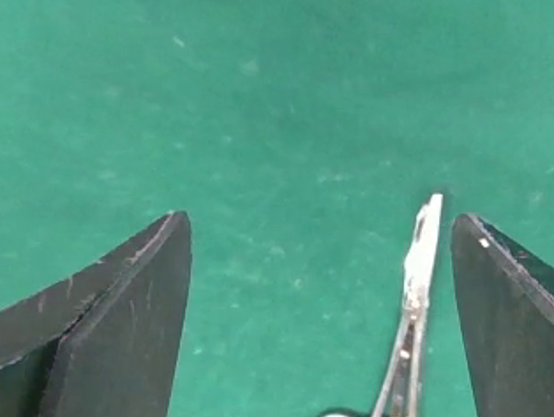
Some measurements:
Tell me the depth offset from the surface at (408, 204) to the surface at (34, 264).

58 millimetres

How far does the surface at (44, 25) lie from the point of view of this shot?

291 millimetres

Estimate the camera's range to the scissors @ (401, 393).

305 millimetres

Judging from the image, how far is the scissors @ (401, 393) from the surface at (34, 264)?

178 millimetres

The surface at (191, 326) and the surface at (152, 320): which of them is farther from the lens?

the surface at (191, 326)

What depth would a depth sensor at the camera report for the surface at (226, 195)?

296 millimetres

what depth is the surface at (97, 59) at

290 millimetres

